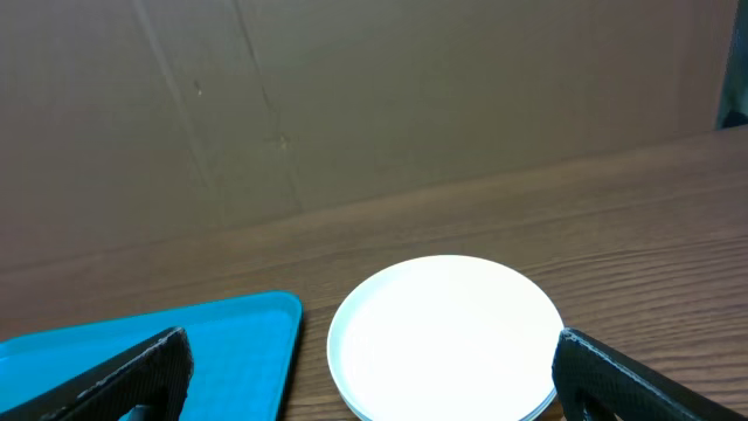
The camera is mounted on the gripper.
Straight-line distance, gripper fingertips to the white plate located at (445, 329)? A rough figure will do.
26 centimeters.
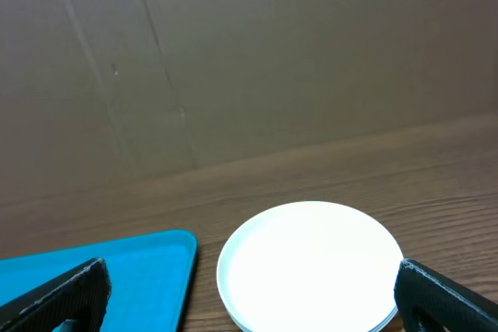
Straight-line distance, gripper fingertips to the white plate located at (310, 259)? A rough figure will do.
26 centimeters.
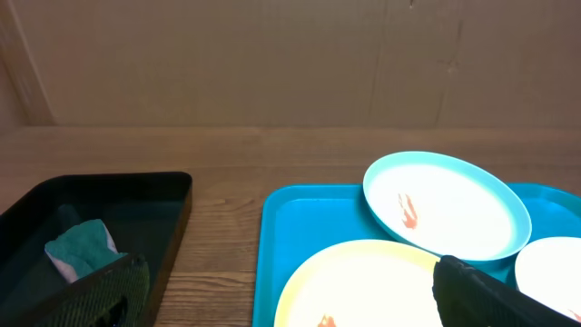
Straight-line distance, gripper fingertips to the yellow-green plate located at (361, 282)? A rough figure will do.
21 centimeters.
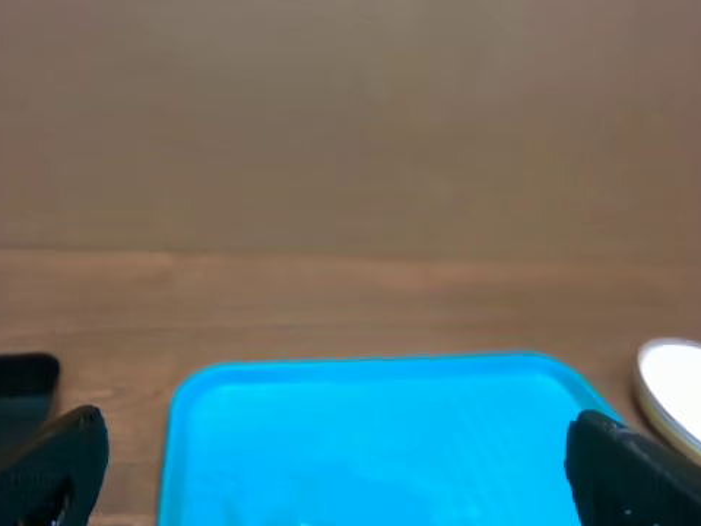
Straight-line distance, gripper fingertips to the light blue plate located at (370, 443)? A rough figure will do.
34 centimeters.
